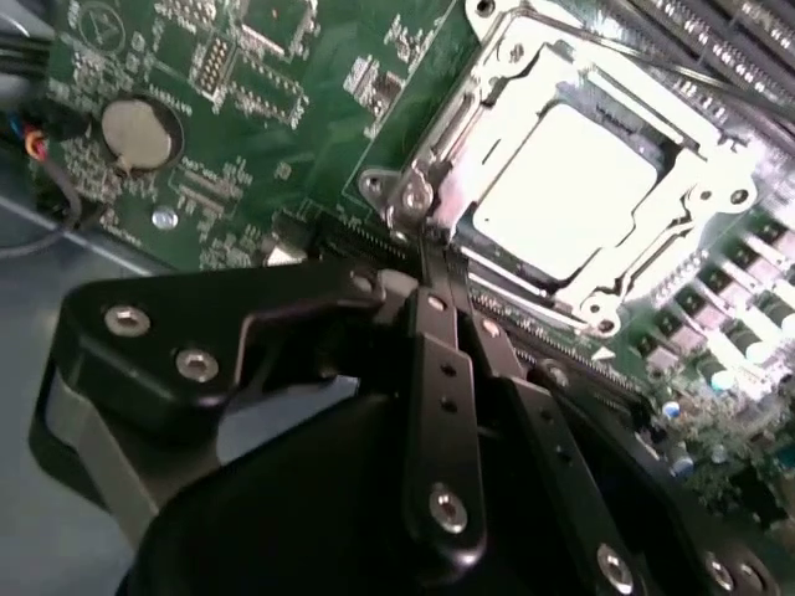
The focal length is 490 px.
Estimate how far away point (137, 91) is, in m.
0.140
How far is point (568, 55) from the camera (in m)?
0.126
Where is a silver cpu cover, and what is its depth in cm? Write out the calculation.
Location: (603, 217)
Opposite edges: (504, 277), (633, 64)
Size in pixels = sqrt((633 - 504)**2 + (277 - 64)**2) = 249 px
True size ~ 6.8 cm
Distance = focal length * true size / size in pixels = 490 * 6.8 / 249 = 13.4 cm
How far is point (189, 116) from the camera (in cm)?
14.3
